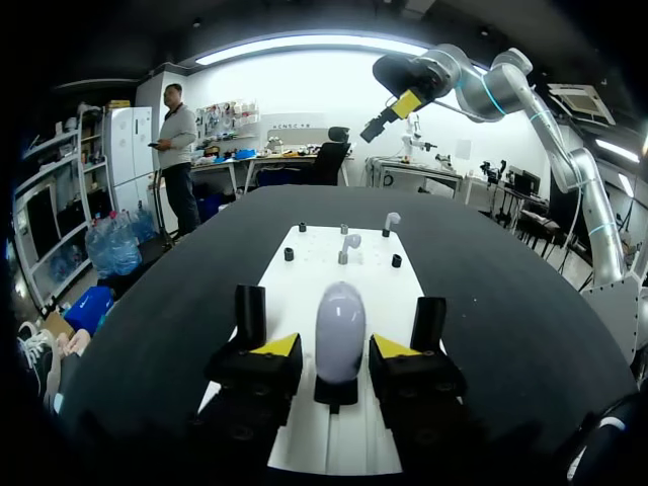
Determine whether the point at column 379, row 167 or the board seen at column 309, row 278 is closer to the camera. the board seen at column 309, row 278
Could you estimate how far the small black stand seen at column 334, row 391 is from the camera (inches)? 3.4 inches
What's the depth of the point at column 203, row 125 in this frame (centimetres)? 242.5 centimetres
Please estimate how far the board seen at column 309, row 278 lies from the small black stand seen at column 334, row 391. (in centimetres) 13.1 centimetres
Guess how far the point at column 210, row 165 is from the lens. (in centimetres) 227.0 centimetres
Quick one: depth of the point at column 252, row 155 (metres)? 2.449 metres
